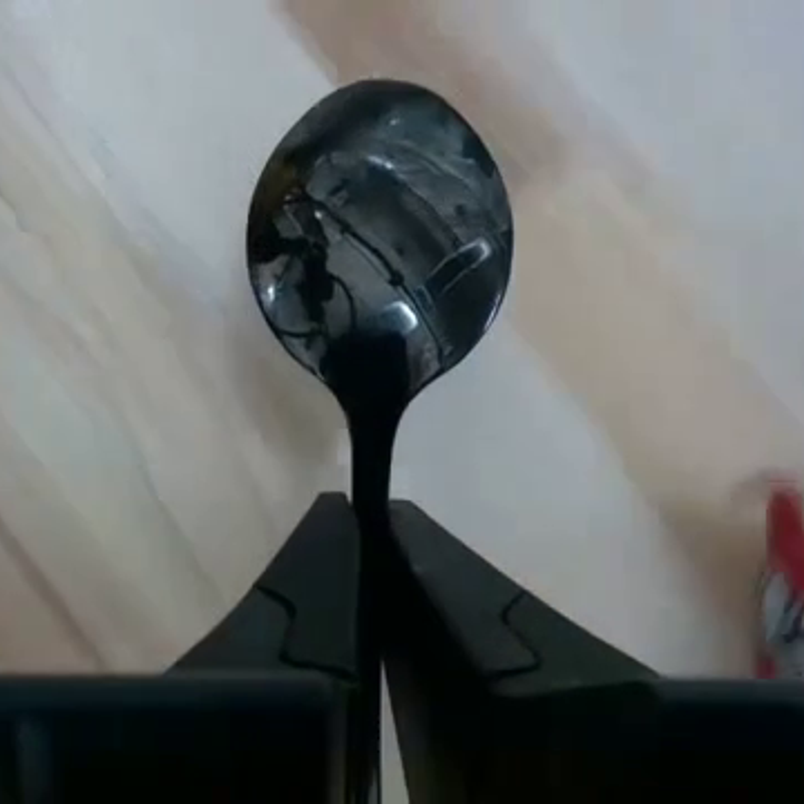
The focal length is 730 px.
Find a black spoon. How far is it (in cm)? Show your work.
Position in the image: (378, 219)
Edges: (293, 356), (508, 273)
Size in pixels = √((508 − 293)² + (356 − 273)²) = 230 px
True size ≈ 3.4 cm
Distance = focal length × true size ÷ size in pixels = 730 × 3.4 ÷ 230 = 10.8 cm
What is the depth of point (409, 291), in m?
0.10
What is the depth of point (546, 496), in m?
0.14
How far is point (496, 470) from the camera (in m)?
0.14
